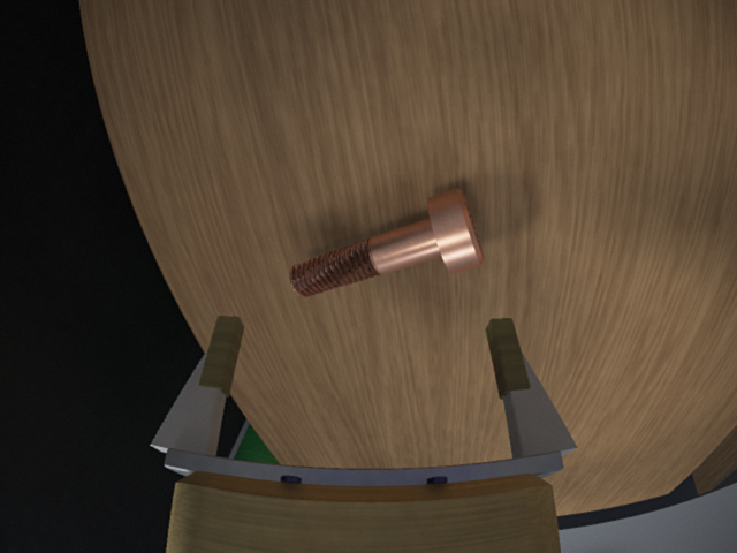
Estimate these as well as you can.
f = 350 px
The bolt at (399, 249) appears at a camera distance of 6.3 inches.
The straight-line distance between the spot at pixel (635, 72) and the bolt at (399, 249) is 5.9 inches.
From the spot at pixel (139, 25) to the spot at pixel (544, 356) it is 13.3 inches.
